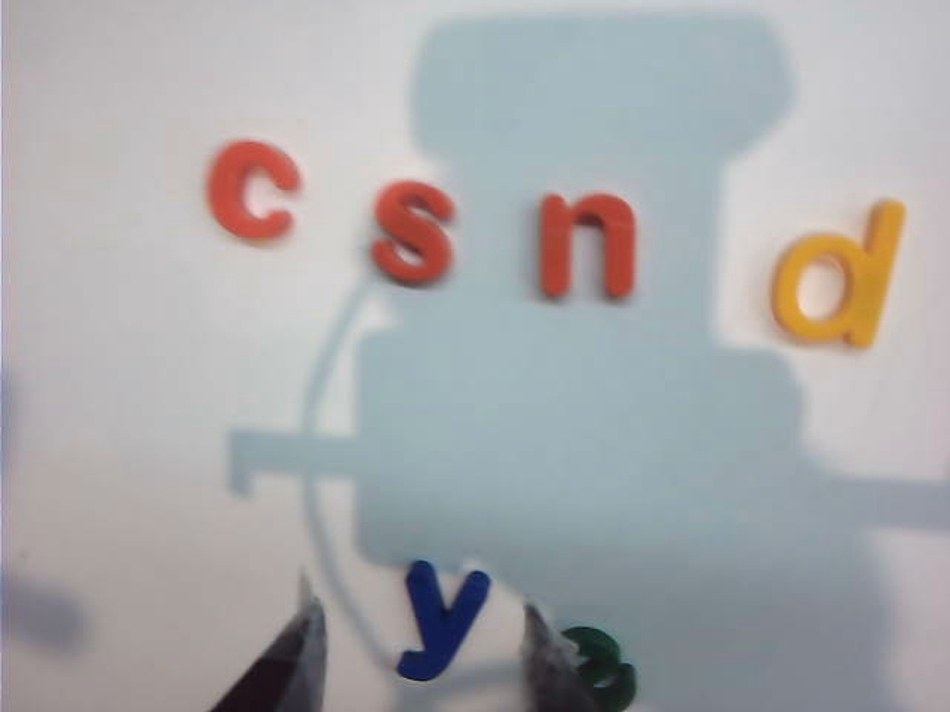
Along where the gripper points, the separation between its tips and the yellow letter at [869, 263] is 7.6 centimetres.
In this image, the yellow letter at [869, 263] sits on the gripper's right.
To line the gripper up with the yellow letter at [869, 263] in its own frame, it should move 9.1 centimetres to the right and 2.1 centimetres up.
